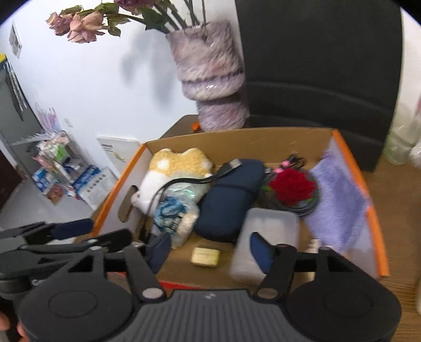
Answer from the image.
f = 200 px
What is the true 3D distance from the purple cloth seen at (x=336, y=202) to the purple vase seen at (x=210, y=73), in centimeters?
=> 28.3 centimeters.
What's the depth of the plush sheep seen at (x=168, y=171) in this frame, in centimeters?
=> 29.3 centimeters.
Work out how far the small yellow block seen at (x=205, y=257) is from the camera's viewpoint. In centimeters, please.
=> 22.7 centimeters.
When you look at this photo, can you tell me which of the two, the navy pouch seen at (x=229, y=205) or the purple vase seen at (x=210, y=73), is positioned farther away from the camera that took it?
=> The purple vase.
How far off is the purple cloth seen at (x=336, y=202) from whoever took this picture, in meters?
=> 0.218 meters.
